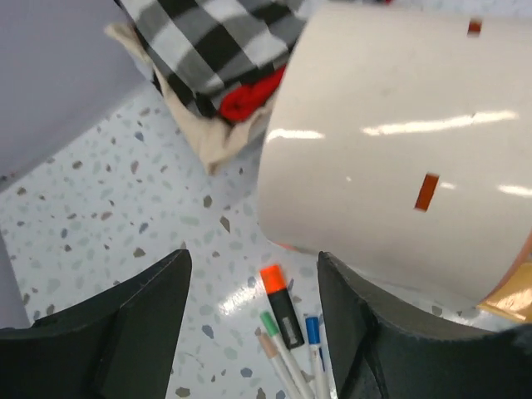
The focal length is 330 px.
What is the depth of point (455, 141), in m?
0.183
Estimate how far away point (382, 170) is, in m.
0.195
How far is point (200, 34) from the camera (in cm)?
36.2
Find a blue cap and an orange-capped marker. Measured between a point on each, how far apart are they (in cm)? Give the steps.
Blue cap: pixel (312, 323), depth ~ 40.3 cm
Orange-capped marker: pixel (272, 276), depth ~ 42.3 cm
Gap in the image plane ~ 7.5 cm
Depth gap = 42.3 - 40.3 = 2.0 cm
Straight-line distance = sqrt(gap in the image plane**2 + depth gap**2) = sqrt(7.5**2 + 2.0**2) = 7.8 cm
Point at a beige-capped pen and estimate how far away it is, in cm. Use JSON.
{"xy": [270, 349], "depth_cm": 41.5}
